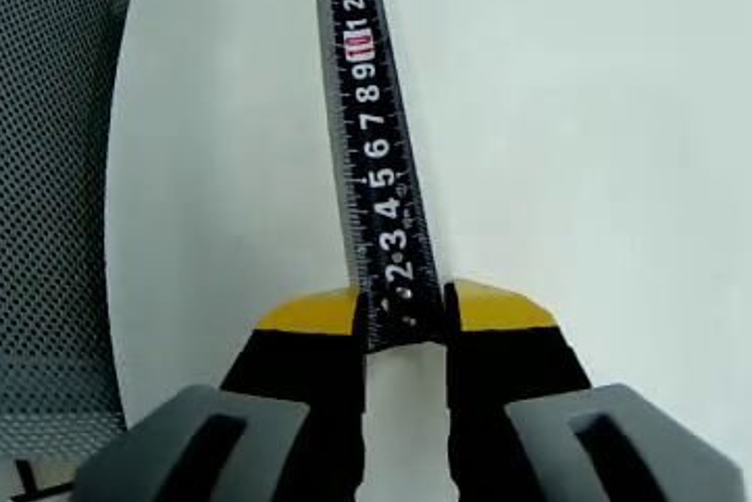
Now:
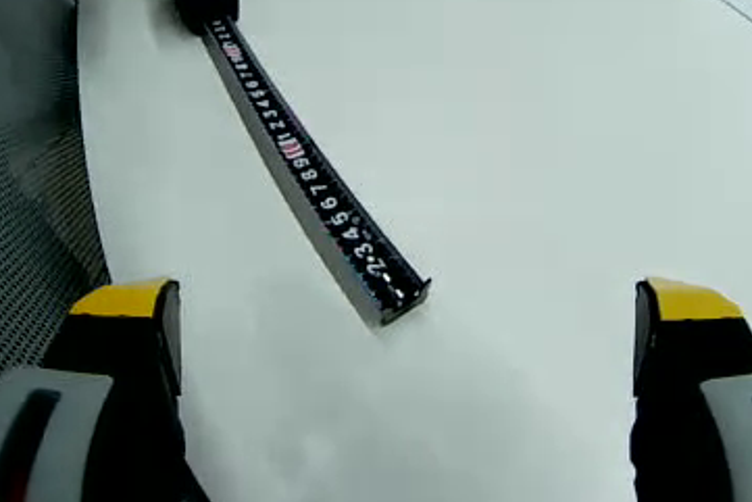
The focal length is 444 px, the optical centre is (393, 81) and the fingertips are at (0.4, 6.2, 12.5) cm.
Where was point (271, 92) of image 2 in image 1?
out of view
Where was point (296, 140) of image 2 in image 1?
[371, 33]
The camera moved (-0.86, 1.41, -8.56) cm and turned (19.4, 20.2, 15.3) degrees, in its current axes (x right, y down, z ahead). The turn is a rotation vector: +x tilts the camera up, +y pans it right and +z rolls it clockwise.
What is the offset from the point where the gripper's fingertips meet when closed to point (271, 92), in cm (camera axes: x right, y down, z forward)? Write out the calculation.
In image 1: out of view, so can't triangulate
Depth by eye ≈ 25.5 cm
Right of the camera ≈ -7.2 cm
Down from the camera ≈ 0.7 cm
Offset = (right, down, depth) - fingertips = (-7.2, 0.7, 25.5) - (0.4, 6.2, 12.5) = (-7.6, -5.5, 13.0) cm
If I closed now, would that point be between the fingertips? no
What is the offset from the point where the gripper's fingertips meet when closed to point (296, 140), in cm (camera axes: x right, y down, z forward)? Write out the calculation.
In image 1: (371, 33)
Lens distortion: small
Corrected for the turn = (371, 33) rotated by (-19.4, -20.2, -15.3) degrees = (210, 219)
Parallax in x = 210 - 296 = -86 px
Pixels from centre = 210 - 393 = -183 px
Depth = (focal length × move right - pixels from centre × move ahead) / parallax = (444 × (-0.86) - (-183) × (-8.56)) / (-86) = (-381.84 - 1566.48) / (-86) = -1948.32 / (-86) = 22.7 cm
Right of the camera ≈ -5.1 cm
Down from the camera ≈ 3.1 cm
Offset = (right, down, depth) - fingertips = (-5.1, 3.1, 22.7) - (0.4, 6.2, 12.5) = (-5.5, -3.1, 10.2) cm
If I closed now, would that point be between the fingertips? no
